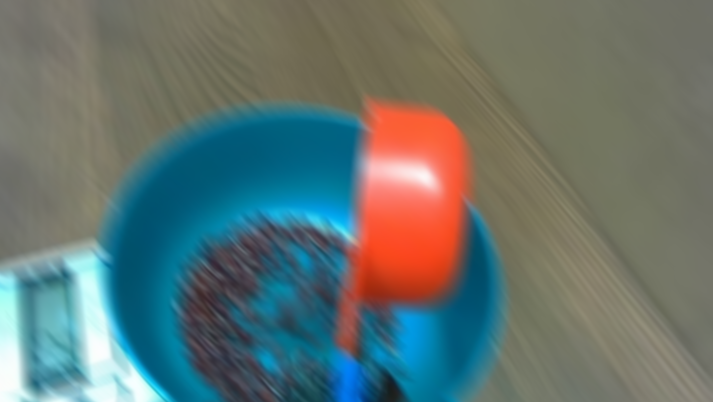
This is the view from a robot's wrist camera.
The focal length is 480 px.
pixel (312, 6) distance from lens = 20.3 in
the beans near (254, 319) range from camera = 9.5 in
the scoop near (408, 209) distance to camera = 4.9 in
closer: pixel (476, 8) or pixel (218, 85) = Pixel (218, 85)
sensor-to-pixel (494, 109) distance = 19.0 in
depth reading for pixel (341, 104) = 16.9 in
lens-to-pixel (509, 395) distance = 11.6 in
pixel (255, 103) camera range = 15.8 in
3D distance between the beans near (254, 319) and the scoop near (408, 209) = 5.8 in
